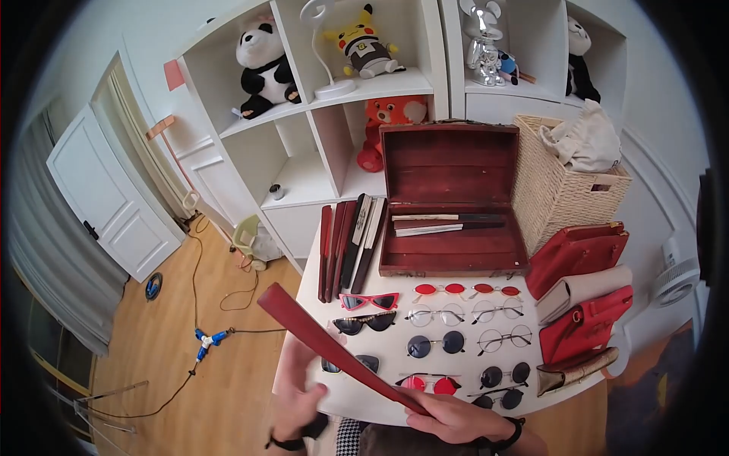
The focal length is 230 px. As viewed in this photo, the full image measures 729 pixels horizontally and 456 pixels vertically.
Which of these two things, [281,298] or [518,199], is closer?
[281,298]

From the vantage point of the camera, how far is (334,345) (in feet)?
0.701

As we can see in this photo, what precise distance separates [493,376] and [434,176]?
0.566m

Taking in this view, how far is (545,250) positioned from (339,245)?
52.5 centimetres

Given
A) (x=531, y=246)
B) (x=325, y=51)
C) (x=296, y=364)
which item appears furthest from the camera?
(x=325, y=51)

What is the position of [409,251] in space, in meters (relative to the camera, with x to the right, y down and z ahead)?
(0.124, 0.064, 0.599)

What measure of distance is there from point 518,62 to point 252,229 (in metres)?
1.793

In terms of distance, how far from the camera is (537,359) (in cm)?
33.1

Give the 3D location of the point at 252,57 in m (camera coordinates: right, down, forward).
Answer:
(-0.312, -0.487, 0.479)

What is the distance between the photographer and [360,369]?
0.210 metres

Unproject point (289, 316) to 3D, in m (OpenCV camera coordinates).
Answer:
(-0.072, 0.089, 0.212)

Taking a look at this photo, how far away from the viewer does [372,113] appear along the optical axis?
0.737 meters

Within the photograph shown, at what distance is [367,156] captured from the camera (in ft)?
2.659

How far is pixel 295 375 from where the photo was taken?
22.9cm

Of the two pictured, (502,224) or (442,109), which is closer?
(442,109)

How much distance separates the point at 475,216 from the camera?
2.001 feet

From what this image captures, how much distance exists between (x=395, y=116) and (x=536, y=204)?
495 millimetres

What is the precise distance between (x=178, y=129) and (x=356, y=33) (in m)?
1.185

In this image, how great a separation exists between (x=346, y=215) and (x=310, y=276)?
0.215m

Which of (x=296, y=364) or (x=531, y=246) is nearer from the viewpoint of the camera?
(x=296, y=364)

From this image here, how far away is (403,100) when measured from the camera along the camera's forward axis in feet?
2.111

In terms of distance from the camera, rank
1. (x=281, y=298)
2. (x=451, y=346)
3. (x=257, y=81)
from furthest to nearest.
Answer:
(x=257, y=81), (x=451, y=346), (x=281, y=298)

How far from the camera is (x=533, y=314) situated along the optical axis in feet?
1.324
